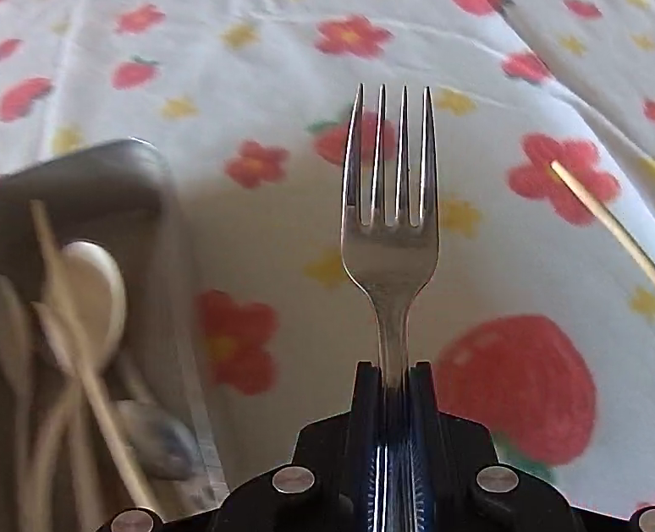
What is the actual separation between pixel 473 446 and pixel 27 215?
10.11 inches

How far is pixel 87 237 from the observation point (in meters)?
0.270

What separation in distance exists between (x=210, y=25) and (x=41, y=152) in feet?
0.535

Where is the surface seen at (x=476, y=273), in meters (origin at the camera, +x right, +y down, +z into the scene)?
(0.074, 0.004, 0.252)

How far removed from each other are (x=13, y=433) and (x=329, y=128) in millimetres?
246

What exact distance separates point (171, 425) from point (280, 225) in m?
0.118

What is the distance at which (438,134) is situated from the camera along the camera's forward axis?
301mm

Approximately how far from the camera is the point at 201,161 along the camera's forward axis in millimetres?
298

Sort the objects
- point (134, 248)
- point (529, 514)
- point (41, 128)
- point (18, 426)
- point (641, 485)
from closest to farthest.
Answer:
1. point (529, 514)
2. point (641, 485)
3. point (18, 426)
4. point (134, 248)
5. point (41, 128)

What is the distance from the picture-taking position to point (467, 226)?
0.267 meters

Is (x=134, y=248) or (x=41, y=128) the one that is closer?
(x=134, y=248)

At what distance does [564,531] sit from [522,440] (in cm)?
15.9

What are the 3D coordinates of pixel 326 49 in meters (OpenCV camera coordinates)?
(-0.004, -0.153, 0.348)

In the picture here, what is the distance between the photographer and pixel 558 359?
22.7 cm

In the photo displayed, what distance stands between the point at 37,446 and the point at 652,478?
27.7 cm

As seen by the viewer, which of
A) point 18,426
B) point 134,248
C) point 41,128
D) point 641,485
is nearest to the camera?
point 641,485

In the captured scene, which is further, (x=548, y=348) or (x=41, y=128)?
(x=41, y=128)

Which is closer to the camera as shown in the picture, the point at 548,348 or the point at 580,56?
the point at 548,348

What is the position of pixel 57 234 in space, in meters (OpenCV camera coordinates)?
(-0.155, -0.016, 0.269)

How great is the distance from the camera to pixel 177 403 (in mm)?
224

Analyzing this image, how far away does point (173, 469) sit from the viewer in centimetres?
20.0

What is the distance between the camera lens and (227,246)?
0.267 meters

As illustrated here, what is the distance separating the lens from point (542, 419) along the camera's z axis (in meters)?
0.213
